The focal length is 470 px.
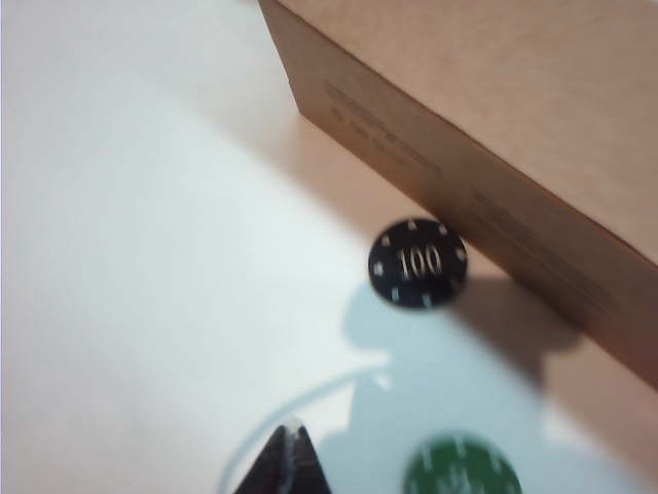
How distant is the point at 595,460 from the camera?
157mm

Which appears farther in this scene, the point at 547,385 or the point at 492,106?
the point at 547,385

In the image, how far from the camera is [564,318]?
0.170 meters

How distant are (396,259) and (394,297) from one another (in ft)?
0.050

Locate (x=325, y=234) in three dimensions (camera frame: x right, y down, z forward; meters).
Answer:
(-0.004, -0.005, 0.197)

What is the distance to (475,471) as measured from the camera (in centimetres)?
16.2

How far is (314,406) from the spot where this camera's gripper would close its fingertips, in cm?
8.6

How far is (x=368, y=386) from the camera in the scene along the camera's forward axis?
0.177m

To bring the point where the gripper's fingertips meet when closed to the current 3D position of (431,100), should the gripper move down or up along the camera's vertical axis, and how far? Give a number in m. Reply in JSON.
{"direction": "up", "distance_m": 0.077}

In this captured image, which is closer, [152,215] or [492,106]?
[492,106]

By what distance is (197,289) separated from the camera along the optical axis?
201 mm

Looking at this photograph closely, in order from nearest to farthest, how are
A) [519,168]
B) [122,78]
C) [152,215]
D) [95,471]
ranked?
[519,168]
[95,471]
[152,215]
[122,78]

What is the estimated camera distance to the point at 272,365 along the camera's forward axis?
7.31 inches

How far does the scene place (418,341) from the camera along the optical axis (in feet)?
0.584

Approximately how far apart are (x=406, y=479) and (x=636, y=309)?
0.309 ft

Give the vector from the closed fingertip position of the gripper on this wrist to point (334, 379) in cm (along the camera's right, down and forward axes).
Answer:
(0.9, 1.4, 8.4)

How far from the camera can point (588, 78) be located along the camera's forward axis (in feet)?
0.402

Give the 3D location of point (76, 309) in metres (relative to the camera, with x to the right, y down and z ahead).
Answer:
(-0.115, 0.028, 0.209)

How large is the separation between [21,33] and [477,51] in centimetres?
27.0

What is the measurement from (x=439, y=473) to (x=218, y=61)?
20.8cm

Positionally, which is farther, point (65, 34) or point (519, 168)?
point (65, 34)

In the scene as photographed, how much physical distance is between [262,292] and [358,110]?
0.083 meters

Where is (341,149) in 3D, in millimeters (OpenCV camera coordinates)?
(3, -43, 208)

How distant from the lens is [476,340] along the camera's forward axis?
17.4 cm

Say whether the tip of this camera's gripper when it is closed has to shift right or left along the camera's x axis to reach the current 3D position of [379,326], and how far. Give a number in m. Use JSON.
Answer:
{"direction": "right", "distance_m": 0.026}

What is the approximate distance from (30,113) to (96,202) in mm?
73

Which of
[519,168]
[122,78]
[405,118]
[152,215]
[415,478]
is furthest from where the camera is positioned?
[122,78]
